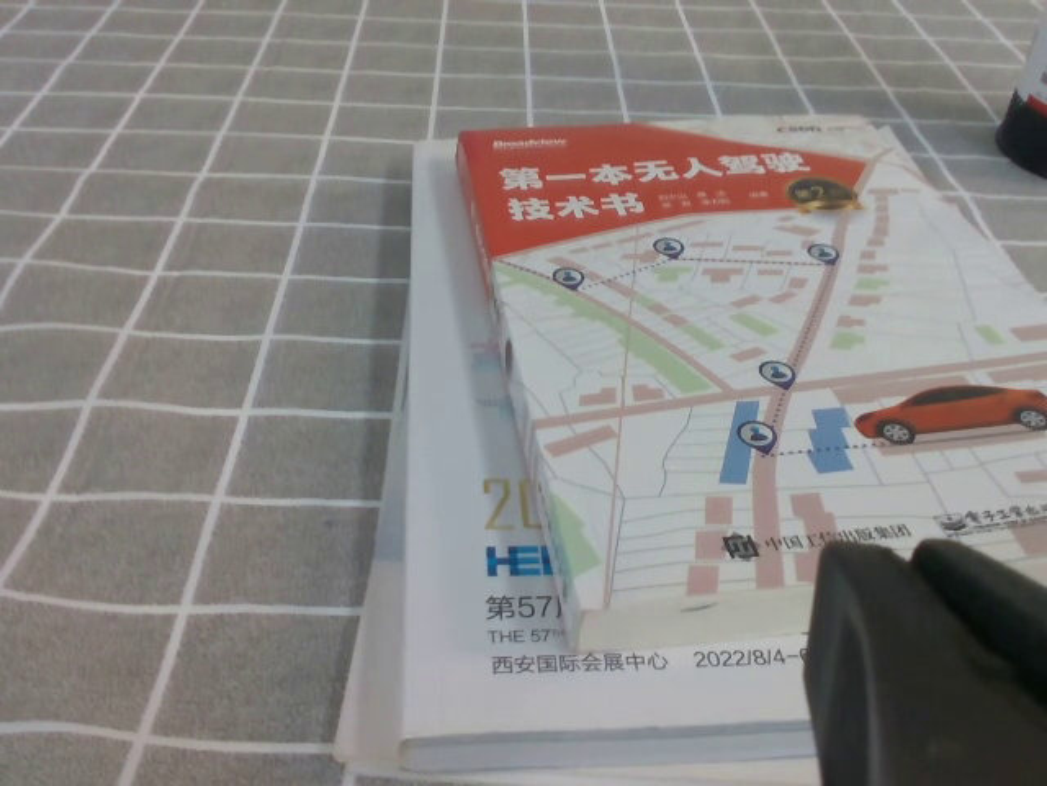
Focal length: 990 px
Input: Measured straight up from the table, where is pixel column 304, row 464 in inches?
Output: About 0.0 inches.
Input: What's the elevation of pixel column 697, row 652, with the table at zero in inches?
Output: About 0.7 inches.
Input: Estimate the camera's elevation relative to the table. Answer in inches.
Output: About 8.7 inches.
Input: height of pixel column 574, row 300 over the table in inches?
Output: About 1.5 inches.
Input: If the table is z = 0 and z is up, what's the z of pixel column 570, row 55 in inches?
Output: About 0.0 inches.
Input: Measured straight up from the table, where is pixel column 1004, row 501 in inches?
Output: About 1.6 inches.
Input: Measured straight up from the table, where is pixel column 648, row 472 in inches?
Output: About 1.5 inches.
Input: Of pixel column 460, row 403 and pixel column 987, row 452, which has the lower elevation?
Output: Pixel column 460, row 403.
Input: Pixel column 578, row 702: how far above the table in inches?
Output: About 0.7 inches.
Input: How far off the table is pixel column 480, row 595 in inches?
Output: About 0.7 inches.
